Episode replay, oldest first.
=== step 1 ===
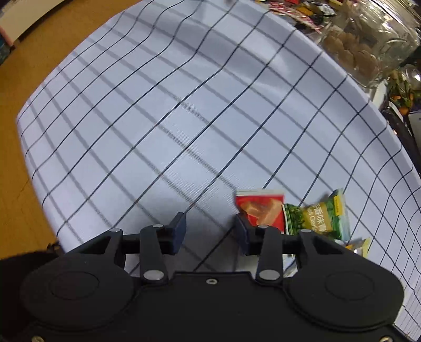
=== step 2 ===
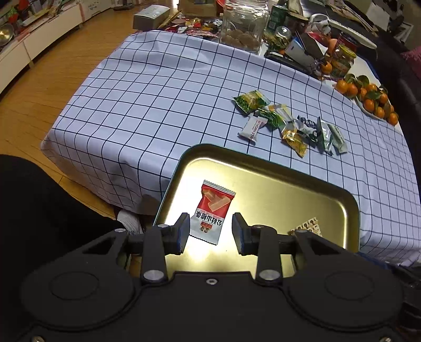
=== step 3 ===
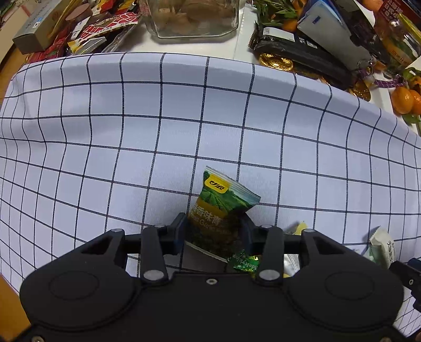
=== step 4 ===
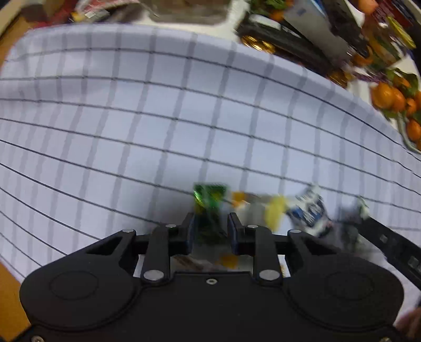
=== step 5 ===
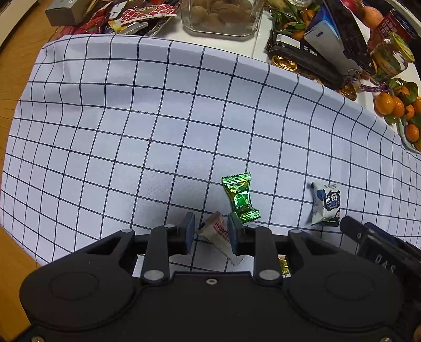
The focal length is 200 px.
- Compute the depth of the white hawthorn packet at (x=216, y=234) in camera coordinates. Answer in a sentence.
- I'd estimate 20.6 cm.
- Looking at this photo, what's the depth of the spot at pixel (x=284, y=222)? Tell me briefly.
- Depth: 22.5 cm.
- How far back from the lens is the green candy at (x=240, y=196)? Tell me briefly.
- Looks like 21.3 cm.
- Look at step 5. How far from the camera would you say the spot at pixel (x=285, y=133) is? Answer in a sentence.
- It's roughly 24.0 cm from the lens.
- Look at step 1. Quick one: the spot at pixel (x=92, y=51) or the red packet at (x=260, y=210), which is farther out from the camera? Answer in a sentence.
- The farther one is the spot at pixel (x=92, y=51).
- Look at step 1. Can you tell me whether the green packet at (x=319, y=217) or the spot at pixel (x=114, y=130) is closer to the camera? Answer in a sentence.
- The green packet at (x=319, y=217) is closest.
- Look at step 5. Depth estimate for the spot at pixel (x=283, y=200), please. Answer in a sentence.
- I'd estimate 22.9 cm.
